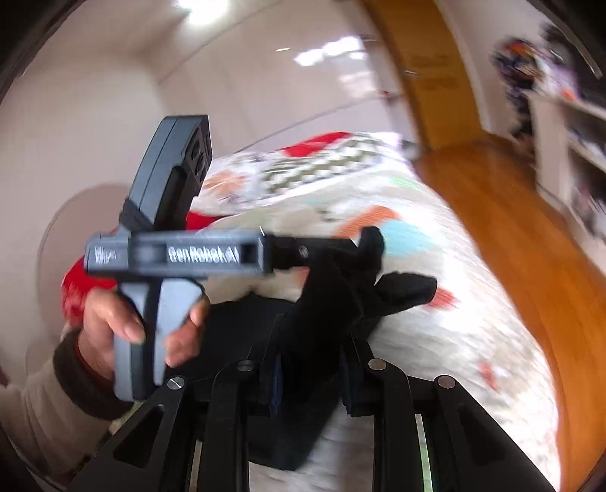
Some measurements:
If you stretched a string from the point at x=210, y=268 straight to the heart-patterned quilt near x=455, y=341, how long would it be?
A: 8.4 inches B: 4.1 inches
-> A
How far does the camera sit from the black pants near x=333, y=303?
A: 3.8 inches B: 7.6 inches C: 15.3 inches
-> A
Not the pixel distance, the real one: how far is the black pants near x=333, y=303 from the point at x=445, y=366?
A: 2.5 inches B: 5.9 inches C: 3.8 inches D: 1.6 inches
-> B
Please tell me the depth of the heart-patterned quilt near x=455, y=341 as seen from the camera.
A: 14.4 inches B: 10.1 inches C: 7.1 inches
-> C
